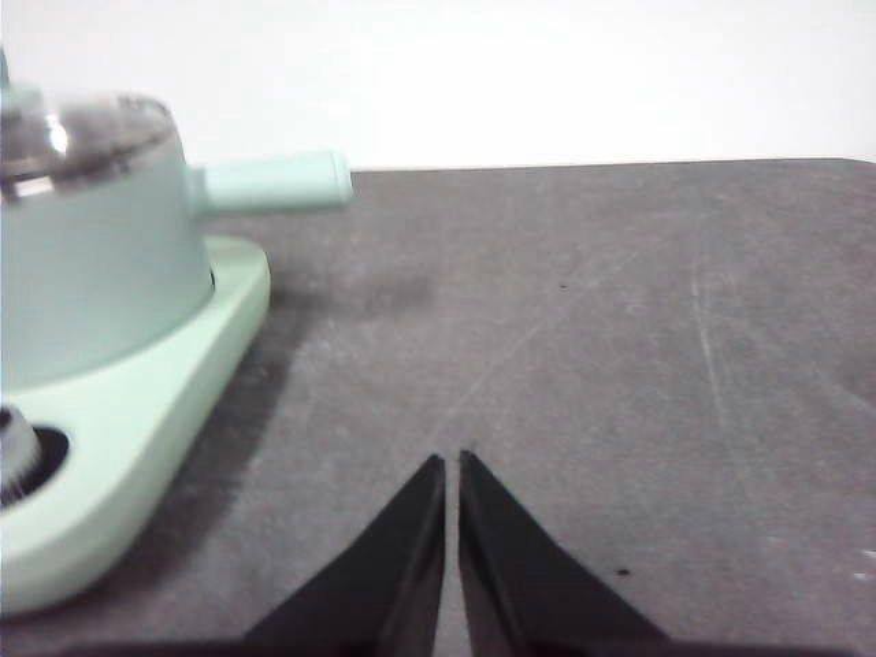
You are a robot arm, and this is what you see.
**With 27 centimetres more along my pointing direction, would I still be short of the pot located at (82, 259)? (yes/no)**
no

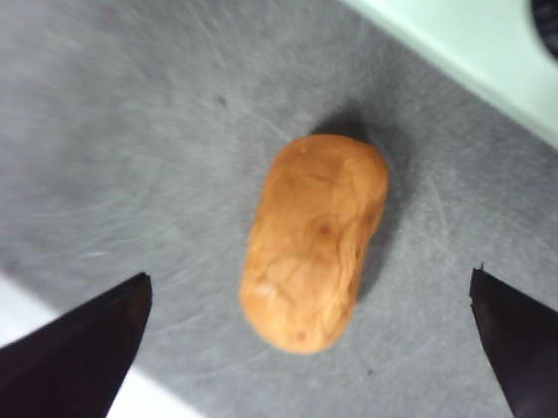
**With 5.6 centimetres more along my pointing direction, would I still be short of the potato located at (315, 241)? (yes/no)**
no

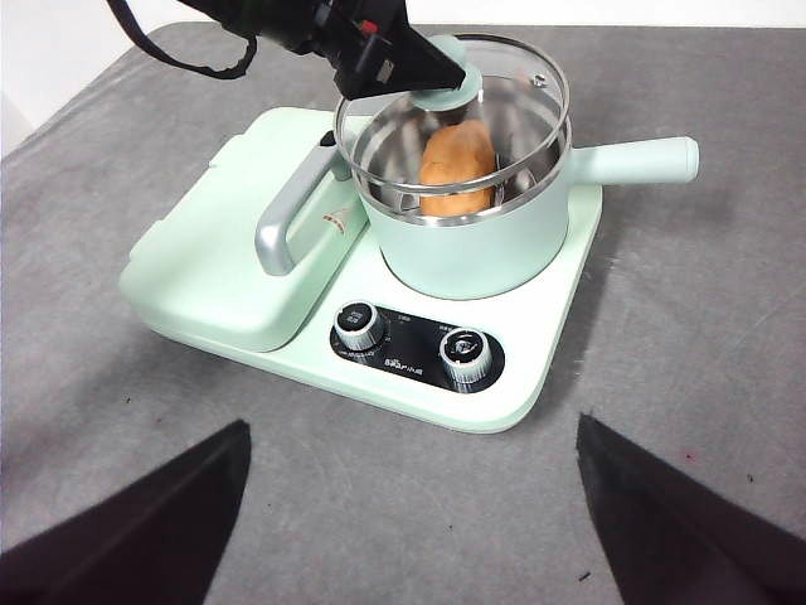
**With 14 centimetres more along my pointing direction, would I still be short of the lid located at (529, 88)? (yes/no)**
yes

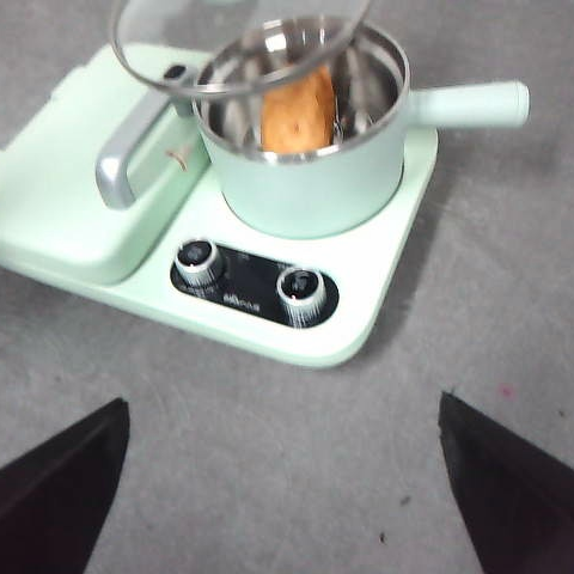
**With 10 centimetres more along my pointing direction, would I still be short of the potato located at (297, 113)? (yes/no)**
yes

